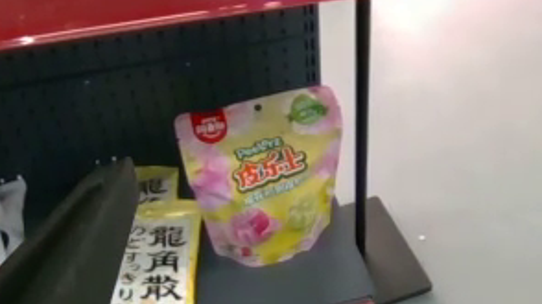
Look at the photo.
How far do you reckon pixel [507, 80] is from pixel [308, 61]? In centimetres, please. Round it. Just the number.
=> 126
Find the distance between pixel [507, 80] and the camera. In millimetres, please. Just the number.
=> 1873
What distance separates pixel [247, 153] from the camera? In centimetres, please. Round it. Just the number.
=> 64
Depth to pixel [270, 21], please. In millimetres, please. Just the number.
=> 782
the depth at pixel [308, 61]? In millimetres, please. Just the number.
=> 829
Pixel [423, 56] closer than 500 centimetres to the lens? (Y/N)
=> Y.
